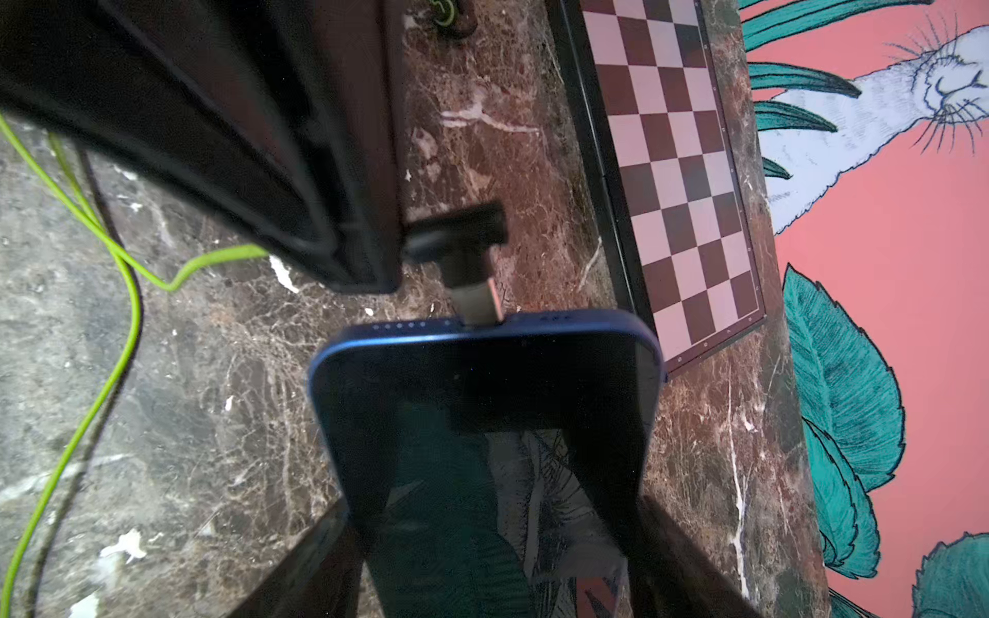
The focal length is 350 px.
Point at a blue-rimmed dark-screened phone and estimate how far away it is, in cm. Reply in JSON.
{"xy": [486, 430], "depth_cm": 7.2}
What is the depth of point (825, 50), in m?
0.342
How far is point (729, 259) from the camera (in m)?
0.280
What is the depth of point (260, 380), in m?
0.159
